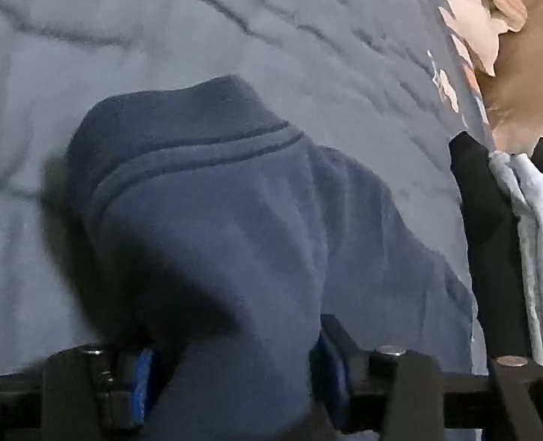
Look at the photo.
distance camera pixel <499, 375>
Answer:
8.9cm
Is it more than 20cm from the camera to pixel <286, 392>? (Y/N)
Answer:
N
How far from the camera would you say pixel <46, 385> is?
Answer:
8.3cm
How far is pixel <526, 7> from me, looking through this camera?
Answer:
154.5cm
Which would the camera see as farther away: pixel <163, 4> or pixel <536, 255>?
Answer:
Pixel <536, 255>
Looking at this photo, what's the depth of pixel <231, 411>?
Answer:
11.2cm
